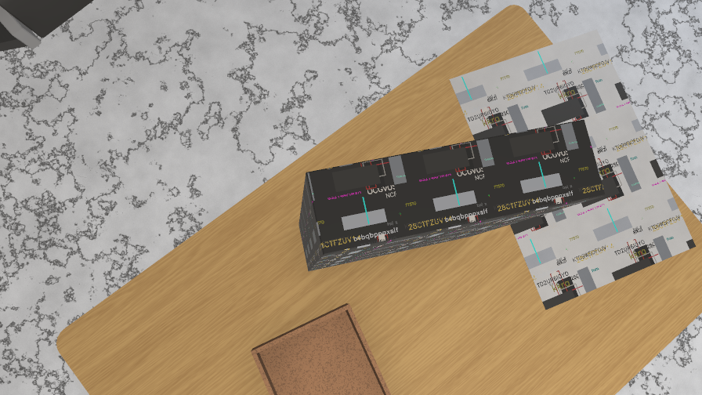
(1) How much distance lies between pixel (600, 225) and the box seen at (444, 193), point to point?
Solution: 39.7 centimeters
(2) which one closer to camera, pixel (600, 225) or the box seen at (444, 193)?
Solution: the box seen at (444, 193)
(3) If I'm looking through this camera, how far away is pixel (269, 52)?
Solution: 67.3 centimeters
